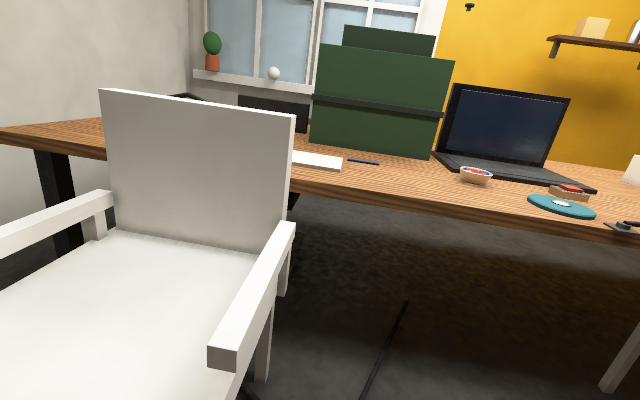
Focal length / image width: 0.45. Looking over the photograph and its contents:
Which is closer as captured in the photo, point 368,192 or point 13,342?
point 13,342

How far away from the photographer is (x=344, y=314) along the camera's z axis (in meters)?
1.514

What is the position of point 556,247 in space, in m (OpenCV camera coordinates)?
(2.113, 0.424, 2.642)

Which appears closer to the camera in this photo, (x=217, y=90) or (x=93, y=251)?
(x=93, y=251)

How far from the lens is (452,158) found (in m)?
1.561

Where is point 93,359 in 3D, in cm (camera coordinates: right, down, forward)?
(-43.3, 30.5, 56.5)

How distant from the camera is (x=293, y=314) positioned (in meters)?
1.467

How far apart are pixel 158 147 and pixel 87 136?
0.479 metres

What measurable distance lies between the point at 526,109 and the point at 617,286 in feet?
5.374

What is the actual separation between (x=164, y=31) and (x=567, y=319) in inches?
152.00

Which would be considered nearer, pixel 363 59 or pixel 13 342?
pixel 13 342

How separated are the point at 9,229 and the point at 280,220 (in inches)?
25.03

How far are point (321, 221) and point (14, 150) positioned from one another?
200.4cm

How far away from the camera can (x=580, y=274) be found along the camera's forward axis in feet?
7.333

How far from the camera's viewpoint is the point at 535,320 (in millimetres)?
1667

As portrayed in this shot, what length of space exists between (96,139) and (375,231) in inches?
76.46

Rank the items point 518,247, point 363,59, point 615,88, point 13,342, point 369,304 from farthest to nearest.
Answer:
point 615,88
point 518,247
point 369,304
point 363,59
point 13,342

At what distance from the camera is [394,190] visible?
0.993 m

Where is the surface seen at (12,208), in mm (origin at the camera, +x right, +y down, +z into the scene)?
(-1818, 50, 1748)

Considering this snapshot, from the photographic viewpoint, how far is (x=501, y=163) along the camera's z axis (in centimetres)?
161.6

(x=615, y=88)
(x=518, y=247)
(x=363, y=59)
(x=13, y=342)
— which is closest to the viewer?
(x=13, y=342)

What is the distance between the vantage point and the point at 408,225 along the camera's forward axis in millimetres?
2667

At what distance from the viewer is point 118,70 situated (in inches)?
92.45
